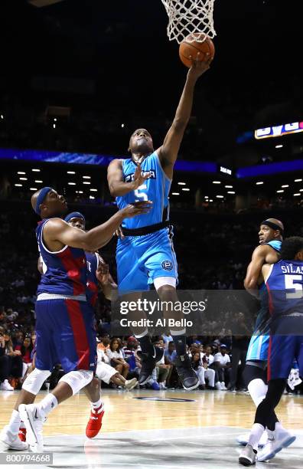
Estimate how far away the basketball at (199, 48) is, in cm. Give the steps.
Opposite edges: (178, 50), (214, 50)
Actual size: about 29.2 cm
Apparent size = 214 - 178 = 36 px
Focal length: about 630 px
Depth = focal length * actual size / apparent size = 630 * 29.2 / 36 = 511.0 cm
